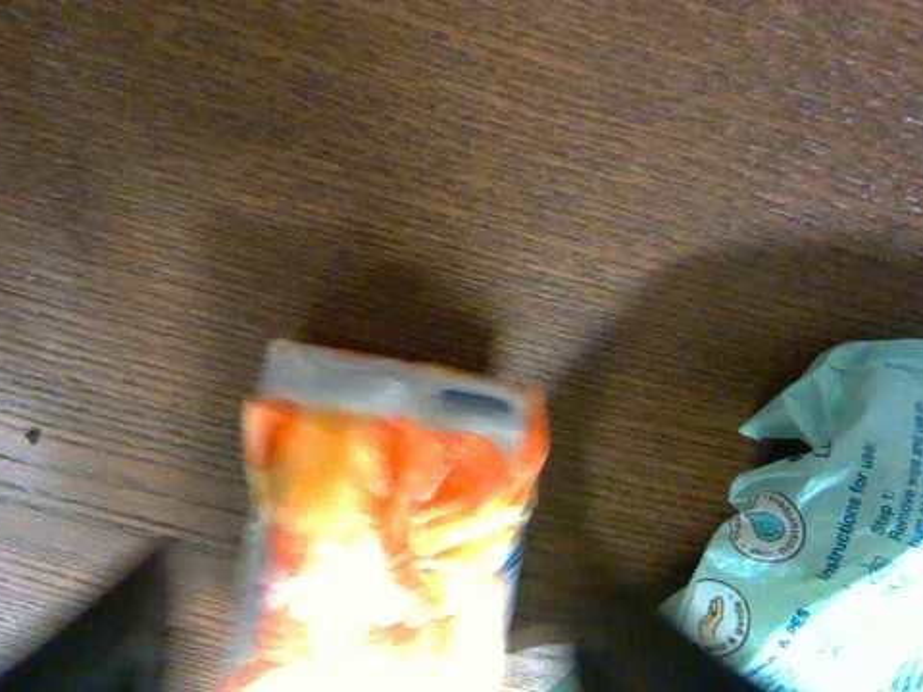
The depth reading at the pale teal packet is 9.6 centimeters.
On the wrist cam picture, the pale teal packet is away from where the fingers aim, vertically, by 0.5 centimeters down.
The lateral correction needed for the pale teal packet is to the right.
